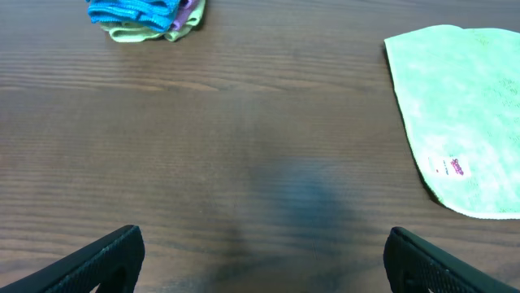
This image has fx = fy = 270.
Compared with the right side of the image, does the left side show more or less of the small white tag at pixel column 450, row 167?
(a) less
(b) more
(a)
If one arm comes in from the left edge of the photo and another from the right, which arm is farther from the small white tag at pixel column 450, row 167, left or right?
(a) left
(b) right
(a)
